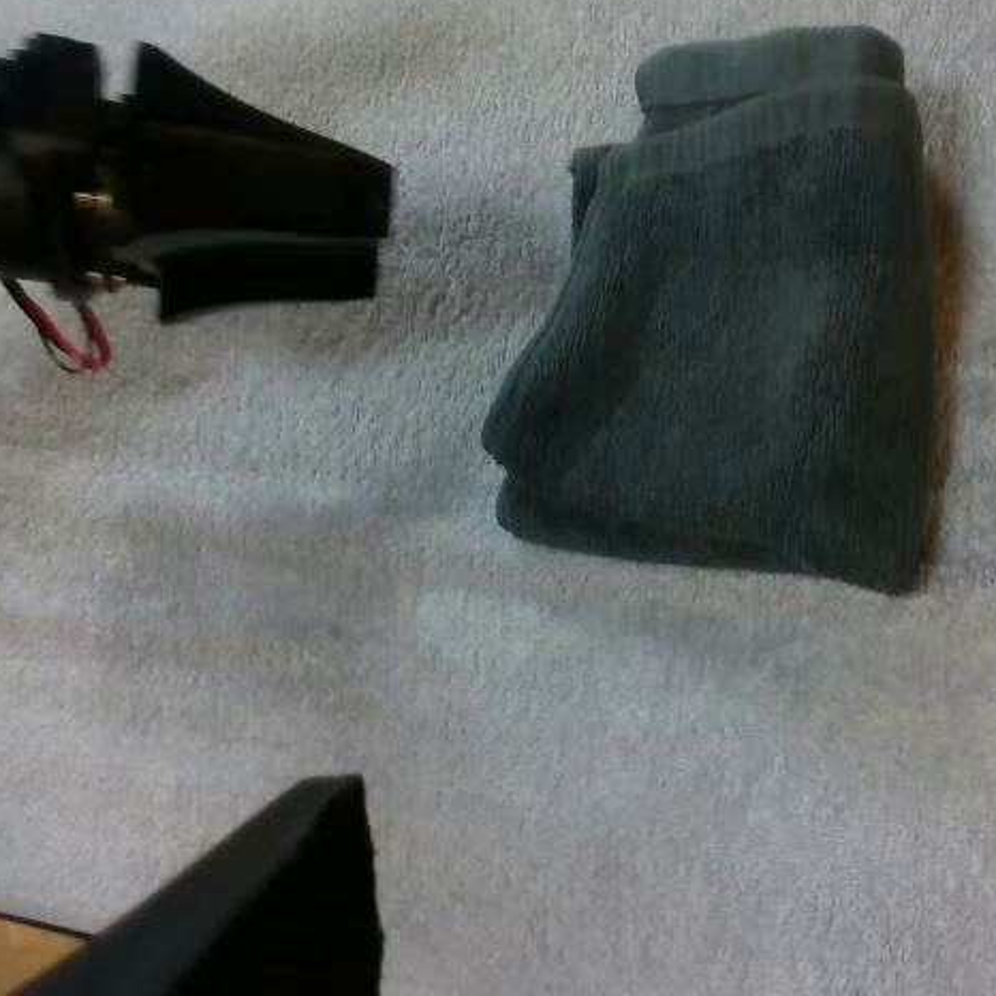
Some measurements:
estimated width of the towel at pixel <719, 402> (millimeters):
104
the towel at pixel <719, 402> longest dimension (millimeters):
146
the towel at pixel <719, 402> observed depth (millimeters):
346
